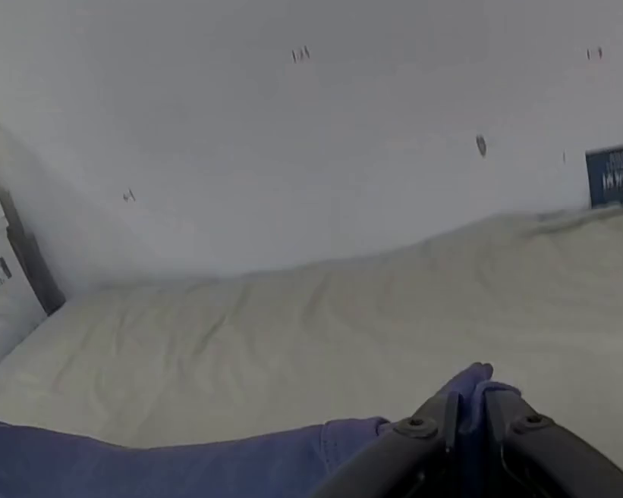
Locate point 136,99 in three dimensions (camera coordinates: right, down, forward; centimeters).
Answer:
(-49.2, -37.1, 108.9)

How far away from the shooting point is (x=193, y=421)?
643 mm

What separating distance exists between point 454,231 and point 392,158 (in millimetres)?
213

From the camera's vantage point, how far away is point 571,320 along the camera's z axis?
19.96 inches

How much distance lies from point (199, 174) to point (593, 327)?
96.1cm

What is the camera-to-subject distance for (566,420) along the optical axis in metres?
0.379

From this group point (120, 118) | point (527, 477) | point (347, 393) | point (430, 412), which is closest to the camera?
point (527, 477)

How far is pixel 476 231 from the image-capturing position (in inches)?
34.21

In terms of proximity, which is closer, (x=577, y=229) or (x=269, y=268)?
(x=577, y=229)

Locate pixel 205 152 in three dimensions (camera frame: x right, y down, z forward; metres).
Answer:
(-0.277, -0.230, 1.077)

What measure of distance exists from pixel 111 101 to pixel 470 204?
1.003 meters

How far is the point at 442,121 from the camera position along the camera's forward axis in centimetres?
84.7

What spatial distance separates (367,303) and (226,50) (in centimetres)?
65.2

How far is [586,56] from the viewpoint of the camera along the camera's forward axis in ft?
2.226

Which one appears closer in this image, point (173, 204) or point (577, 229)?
point (577, 229)

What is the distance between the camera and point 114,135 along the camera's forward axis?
45.86 inches

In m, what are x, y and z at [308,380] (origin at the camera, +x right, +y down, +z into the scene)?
(-0.013, 0.194, 0.638)

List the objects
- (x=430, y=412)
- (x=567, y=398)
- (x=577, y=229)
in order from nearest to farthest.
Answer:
(x=430, y=412) < (x=567, y=398) < (x=577, y=229)

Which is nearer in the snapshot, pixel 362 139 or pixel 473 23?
pixel 473 23

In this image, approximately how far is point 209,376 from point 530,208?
2.438 feet

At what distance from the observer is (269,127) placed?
987 millimetres

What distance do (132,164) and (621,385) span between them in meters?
1.233

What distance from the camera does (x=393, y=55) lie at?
0.823 meters
